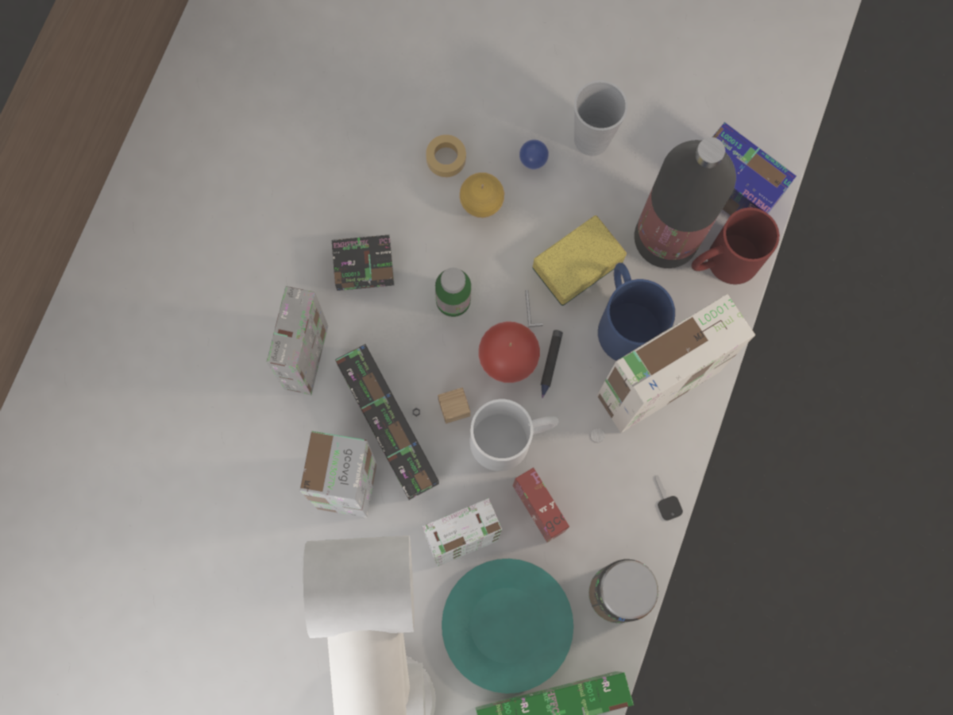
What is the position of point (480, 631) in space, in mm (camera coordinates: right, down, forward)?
(4, 341, 1620)

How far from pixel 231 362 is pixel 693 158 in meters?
0.65

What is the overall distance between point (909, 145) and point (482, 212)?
56.82 inches

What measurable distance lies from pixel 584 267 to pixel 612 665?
0.51 meters

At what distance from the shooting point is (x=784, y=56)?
1.80 metres

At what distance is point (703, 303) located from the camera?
5.650 ft

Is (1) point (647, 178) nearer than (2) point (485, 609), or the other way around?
(2) point (485, 609)

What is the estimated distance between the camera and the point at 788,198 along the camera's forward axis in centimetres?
175.6

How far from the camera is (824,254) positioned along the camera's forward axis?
8.947 feet

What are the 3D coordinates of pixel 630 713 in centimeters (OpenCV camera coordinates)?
(29.8, 68.8, 251.6)

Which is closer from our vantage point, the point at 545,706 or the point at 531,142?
the point at 545,706

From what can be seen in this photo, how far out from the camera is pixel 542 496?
1584mm

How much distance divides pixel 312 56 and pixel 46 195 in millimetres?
424

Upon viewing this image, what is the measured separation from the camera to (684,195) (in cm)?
149.3

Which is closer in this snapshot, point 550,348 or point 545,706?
point 545,706

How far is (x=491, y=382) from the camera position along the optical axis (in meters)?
1.69

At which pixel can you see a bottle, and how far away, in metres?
(684, 202), 1.499 metres

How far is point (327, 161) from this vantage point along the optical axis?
1.76 m

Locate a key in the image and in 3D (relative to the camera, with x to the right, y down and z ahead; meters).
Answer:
(668, 504), at (0.245, 0.187, 1.659)
